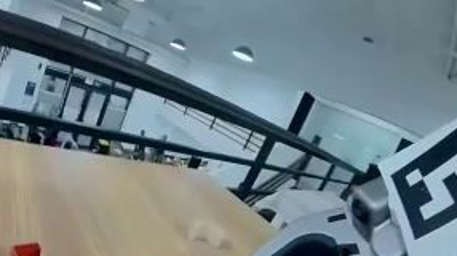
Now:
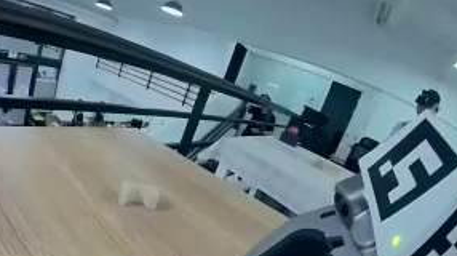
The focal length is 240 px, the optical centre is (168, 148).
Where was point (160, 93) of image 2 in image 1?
[223, 135]
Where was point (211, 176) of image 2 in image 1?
[267, 224]
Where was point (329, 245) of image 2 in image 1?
moved
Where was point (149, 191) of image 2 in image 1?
[214, 230]
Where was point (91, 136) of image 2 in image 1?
[165, 174]
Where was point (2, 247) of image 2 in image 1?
[98, 253]
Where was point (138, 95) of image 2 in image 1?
[201, 134]
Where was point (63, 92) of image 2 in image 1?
[130, 122]
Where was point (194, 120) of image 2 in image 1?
[256, 168]
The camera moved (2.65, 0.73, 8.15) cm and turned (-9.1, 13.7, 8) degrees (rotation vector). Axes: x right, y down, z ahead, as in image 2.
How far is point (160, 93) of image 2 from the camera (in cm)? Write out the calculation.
Same point in image 1: (223, 135)
Lens distortion: small
Without the rotation = (223, 135) rotated by (9.1, -13.7, -8) degrees = (160, 93)
Parallax in x = 160 - 160 = 0 px, too small to triangulate
Depth: about 670.2 cm
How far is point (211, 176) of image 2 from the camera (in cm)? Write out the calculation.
Same point in image 1: (267, 224)
Lens distortion: too large to triangulate
Depth: about 61.6 cm
